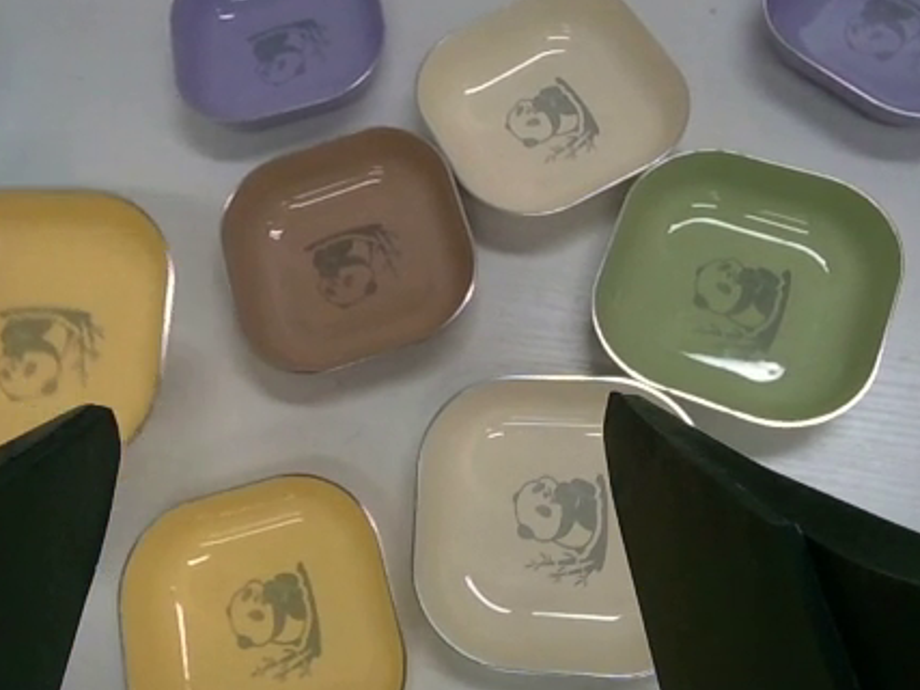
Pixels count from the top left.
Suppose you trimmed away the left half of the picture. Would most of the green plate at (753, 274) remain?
Yes.

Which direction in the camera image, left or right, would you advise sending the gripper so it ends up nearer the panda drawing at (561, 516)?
Right.

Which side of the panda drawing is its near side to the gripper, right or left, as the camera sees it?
Left.

